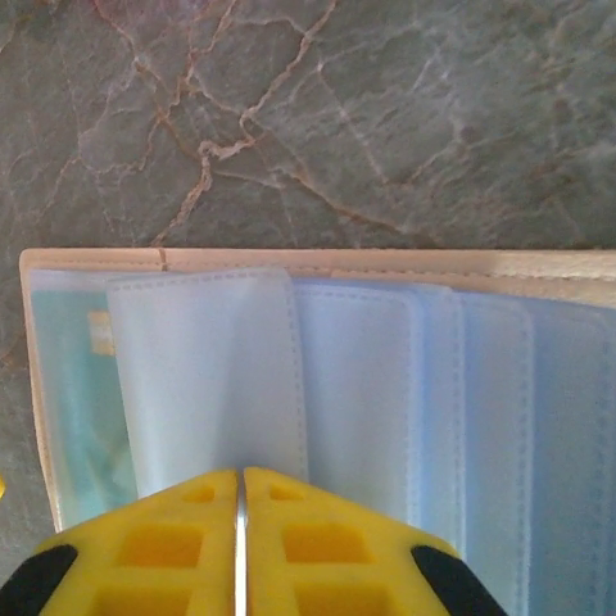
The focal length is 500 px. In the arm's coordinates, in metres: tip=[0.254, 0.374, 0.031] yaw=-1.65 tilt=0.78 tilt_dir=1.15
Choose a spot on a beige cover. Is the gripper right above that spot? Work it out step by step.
Beige cover: at (339, 261)
Going straight down, the gripper lands at: (284, 467)
Gap right in the image ≈ 0.011 m
Gap up in the image ≈ 0.044 m
Image right, in the arm's axes = (cos(yaw), sin(yaw)) = (cos(-1.65), sin(-1.65)) = (-0.079, -0.997)
Image up, in the arm's axes = (-sin(yaw), cos(yaw)) = (0.997, -0.079)
Move = gap right * image right + gap up * image up = 0.011 * (-0.079, -0.997) + 0.044 * (0.997, -0.079) = (0.043, -0.014) m
New position = tip + move = (0.254, 0.374) + (0.043, -0.014) = (0.297, 0.360) m
Distance to move = sqrt(0.043^2 + (-0.014)^2) = 0.045 m
Lined up (within 0.02 m)? 0.045 >= 0.02, so no
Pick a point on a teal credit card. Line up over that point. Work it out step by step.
Teal credit card: at (76, 399)
Going straight down, the gripper lands at: (284, 467)
Gap right in the image ≈ -0.060 m
Gap up in the image ≈ 0.001 m
Image right, in the arm's axes = (cos(yaw), sin(yaw)) = (cos(-1.65), sin(-1.65)) = (-0.079, -0.997)
Image up, in the arm's axes = (-sin(yaw), cos(yaw)) = (0.997, -0.079)
Move = gap right * image right + gap up * image up = -0.060 * (-0.079, -0.997) + 0.001 * (0.997, -0.079) = (0.006, 0.060) m
New position = tip + move = (0.254, 0.374) + (0.006, 0.060) = (0.260, 0.434) m
Distance to move = sqrt(0.006^2 + 0.060^2) = 0.060 m
Lined up before moving (within 0.02 m)? 0.060 >= 0.02, so no
